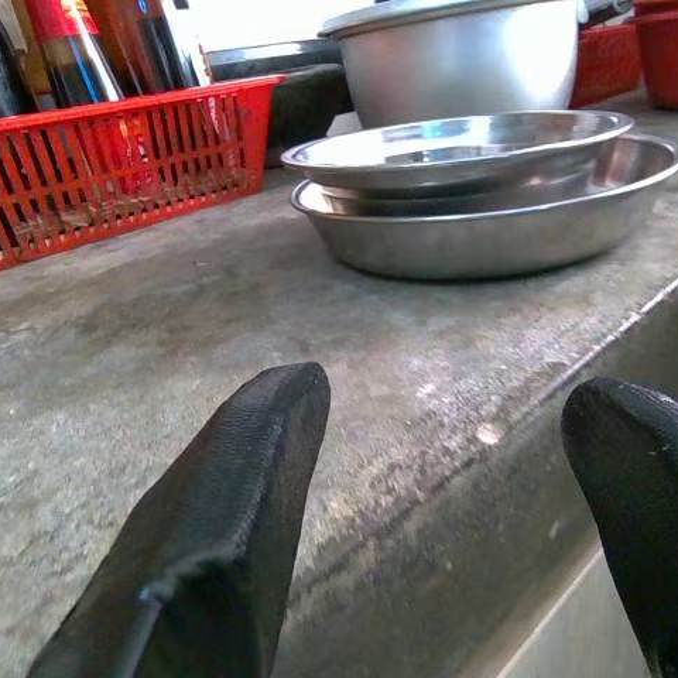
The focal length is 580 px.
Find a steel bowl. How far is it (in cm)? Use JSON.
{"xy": [562, 229], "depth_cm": 21.7}
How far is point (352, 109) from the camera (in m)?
0.59
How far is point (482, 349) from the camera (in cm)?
18.7
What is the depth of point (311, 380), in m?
0.10
